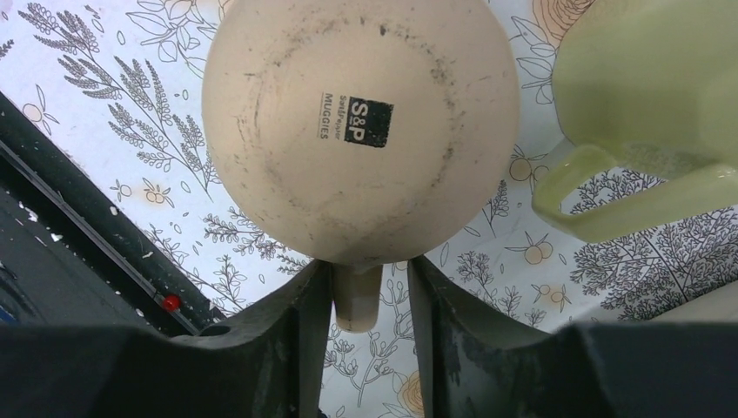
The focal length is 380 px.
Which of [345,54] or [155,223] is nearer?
[345,54]

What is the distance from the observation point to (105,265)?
20.6 cm

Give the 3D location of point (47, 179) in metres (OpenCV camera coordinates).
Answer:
(-0.165, -0.017, 0.188)

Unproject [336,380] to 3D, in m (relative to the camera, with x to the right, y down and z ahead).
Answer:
(-0.022, 0.101, 0.225)

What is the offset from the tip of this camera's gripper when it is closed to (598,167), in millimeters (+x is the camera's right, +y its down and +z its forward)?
(93, -37, 4)

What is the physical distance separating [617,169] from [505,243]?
65 mm

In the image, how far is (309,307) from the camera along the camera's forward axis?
8.9 cm

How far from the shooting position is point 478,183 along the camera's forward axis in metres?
0.105

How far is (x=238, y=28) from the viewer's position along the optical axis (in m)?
0.091

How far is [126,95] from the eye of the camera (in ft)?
0.567

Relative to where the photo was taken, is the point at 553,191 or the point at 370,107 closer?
the point at 370,107

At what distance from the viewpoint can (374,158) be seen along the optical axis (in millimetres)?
95

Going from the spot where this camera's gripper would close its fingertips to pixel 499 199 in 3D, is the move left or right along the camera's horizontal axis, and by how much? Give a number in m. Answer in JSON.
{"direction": "right", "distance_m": 0.064}

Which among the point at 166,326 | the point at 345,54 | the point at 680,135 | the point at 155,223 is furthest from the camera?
the point at 166,326

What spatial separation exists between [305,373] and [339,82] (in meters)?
0.067

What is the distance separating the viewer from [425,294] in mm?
103

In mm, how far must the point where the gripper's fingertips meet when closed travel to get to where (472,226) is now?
70

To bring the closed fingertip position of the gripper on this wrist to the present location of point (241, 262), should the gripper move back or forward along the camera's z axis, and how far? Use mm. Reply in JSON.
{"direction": "forward", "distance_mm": 51}

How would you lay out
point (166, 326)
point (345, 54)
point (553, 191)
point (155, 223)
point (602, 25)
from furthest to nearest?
1. point (166, 326)
2. point (155, 223)
3. point (553, 191)
4. point (602, 25)
5. point (345, 54)

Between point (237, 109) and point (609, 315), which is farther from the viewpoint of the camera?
point (609, 315)

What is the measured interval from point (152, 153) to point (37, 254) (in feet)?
0.292

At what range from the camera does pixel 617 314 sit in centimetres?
21.1

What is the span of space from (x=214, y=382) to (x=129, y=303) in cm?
20.2

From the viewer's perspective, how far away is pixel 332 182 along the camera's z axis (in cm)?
9.8

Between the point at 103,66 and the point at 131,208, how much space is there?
2.66 inches

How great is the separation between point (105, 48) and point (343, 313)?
0.516 ft

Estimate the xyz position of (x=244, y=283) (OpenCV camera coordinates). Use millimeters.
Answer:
(-70, 38, 204)
